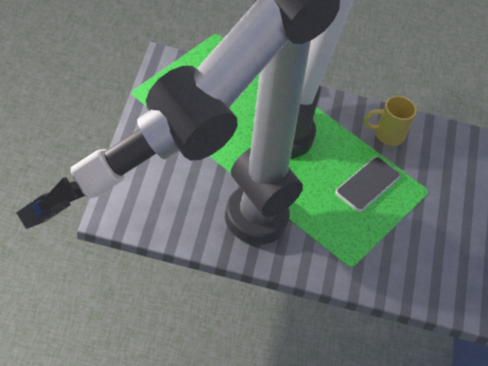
(1) How far does the camera sit from the surface at x=290, y=191?
Solution: 1.87 m.
(2) The mug @ x=393, y=120 — depth?
Solution: 2.11 m.
(3) Who is nearer to the camera, the surface at x=288, y=15 or the phone @ x=367, y=184?
Solution: The surface at x=288, y=15.
(4) What's the range from the camera to the surface at x=195, y=75?
Solution: 1.47 m.
(5) Less than 2 m between the lens and the surface at x=239, y=284? (Y/N)
Solution: N.
(6) Which is closer: the surface at x=351, y=205, the surface at x=122, y=165?
Solution: The surface at x=122, y=165.
(7) Measure the straight-line distance from the phone @ x=367, y=184 to the mug @ x=393, y=120.
Solution: 0.14 m.
(8) Compute the depth of the surface at x=470, y=113 in camera coordinates.
Solution: 3.18 m.
